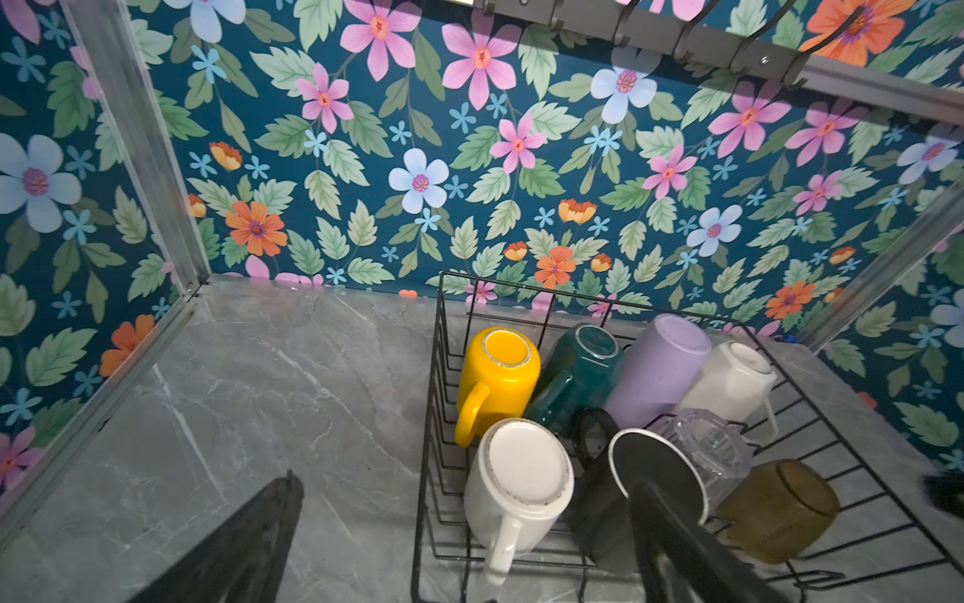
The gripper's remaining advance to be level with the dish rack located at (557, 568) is 12.1 cm.
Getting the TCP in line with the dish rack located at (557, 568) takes 9.4 cm to the right and 27.0 cm down.
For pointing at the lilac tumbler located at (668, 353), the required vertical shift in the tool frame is down.
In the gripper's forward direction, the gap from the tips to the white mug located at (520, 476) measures 12.4 cm.
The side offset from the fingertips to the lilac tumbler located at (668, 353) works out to 22.4 cm to the right.
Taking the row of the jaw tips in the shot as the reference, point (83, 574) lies below it.
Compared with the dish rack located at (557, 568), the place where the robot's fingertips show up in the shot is higher.
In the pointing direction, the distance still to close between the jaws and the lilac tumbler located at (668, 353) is 23.6 cm.
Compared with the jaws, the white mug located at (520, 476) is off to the right.
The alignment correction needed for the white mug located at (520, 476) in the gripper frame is 4.9 cm to the right and 15.0 cm down.
